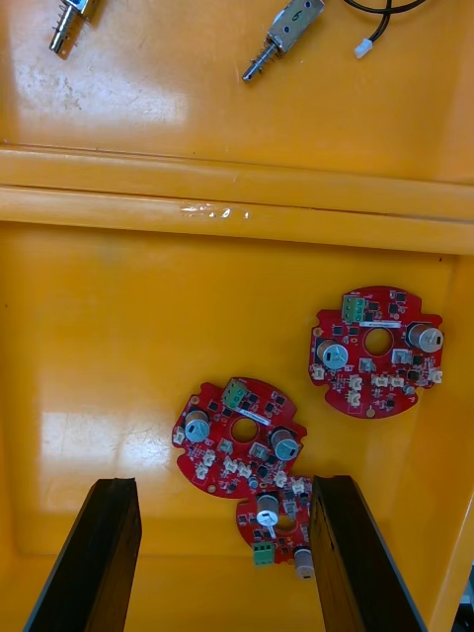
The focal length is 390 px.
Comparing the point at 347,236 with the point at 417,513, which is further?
the point at 417,513

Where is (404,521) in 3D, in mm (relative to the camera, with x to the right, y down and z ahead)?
(138, 168, 300)

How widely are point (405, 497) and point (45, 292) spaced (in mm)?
305

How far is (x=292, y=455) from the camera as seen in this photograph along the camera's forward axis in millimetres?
264

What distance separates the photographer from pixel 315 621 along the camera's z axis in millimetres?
293

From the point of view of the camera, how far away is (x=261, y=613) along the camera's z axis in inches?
11.59

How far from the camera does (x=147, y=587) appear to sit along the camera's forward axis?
0.303 metres

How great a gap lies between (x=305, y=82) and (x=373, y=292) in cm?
13.4

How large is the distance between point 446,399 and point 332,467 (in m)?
0.099

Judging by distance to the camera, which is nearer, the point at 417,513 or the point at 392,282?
the point at 392,282

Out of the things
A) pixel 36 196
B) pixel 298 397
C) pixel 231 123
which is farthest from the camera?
pixel 298 397

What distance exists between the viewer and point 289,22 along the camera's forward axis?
19.7cm

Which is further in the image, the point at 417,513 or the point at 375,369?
the point at 417,513

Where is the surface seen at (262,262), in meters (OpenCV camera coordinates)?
(0.022, -0.028, 0.248)

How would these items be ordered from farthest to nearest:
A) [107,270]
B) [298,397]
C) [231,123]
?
[298,397] → [107,270] → [231,123]

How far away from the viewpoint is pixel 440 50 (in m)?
0.216

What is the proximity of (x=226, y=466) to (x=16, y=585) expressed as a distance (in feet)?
0.636

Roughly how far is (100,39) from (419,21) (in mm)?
175

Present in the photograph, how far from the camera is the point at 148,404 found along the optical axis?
0.275 m

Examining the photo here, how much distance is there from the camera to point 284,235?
179 millimetres

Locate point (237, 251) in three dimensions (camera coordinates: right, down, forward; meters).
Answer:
(0.006, -0.035, 0.245)

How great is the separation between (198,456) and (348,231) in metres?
0.186

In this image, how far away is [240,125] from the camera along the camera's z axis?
224 millimetres
